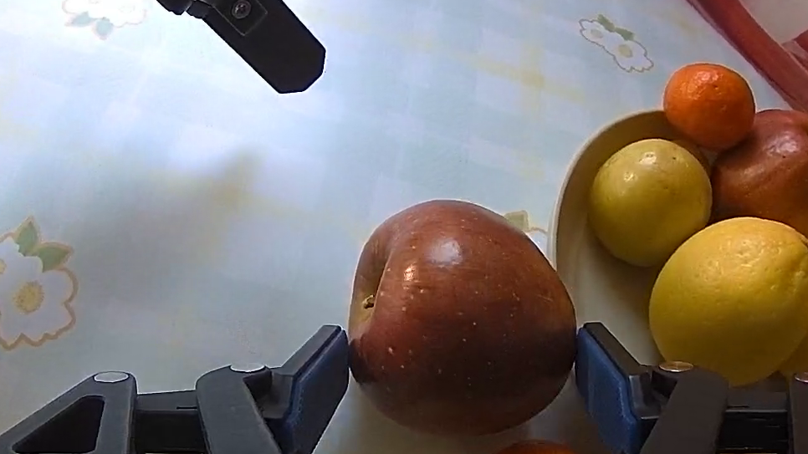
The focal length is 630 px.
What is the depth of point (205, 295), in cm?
18.5
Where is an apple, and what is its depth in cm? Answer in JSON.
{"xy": [460, 326], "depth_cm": 12.1}
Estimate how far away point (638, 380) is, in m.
0.096
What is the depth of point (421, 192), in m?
0.237
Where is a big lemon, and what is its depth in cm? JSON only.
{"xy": [730, 303], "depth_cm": 18.2}
